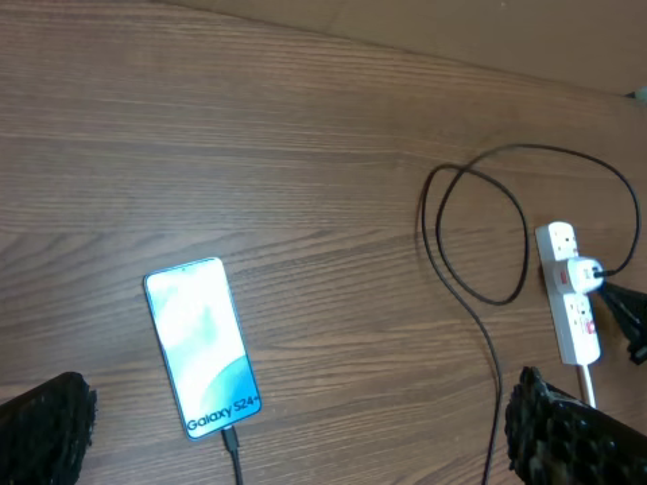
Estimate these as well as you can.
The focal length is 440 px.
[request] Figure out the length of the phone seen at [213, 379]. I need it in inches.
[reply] 6.2in
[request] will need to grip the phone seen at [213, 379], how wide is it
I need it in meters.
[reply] 0.073m
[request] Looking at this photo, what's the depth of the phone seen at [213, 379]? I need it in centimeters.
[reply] 41.3cm
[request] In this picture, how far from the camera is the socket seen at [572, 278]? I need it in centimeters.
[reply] 59.9cm
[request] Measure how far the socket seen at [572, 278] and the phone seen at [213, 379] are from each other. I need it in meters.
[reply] 0.495m
